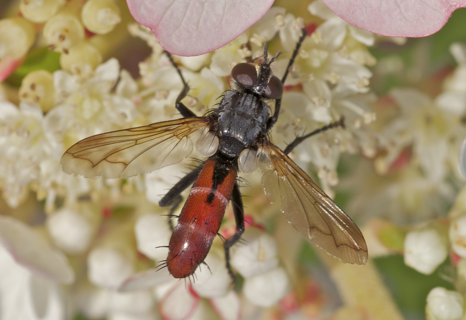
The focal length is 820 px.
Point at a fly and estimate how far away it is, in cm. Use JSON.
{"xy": [221, 170], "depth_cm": 3.2}
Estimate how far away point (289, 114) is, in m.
0.034
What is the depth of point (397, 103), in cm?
3.8
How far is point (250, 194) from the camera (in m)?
0.035
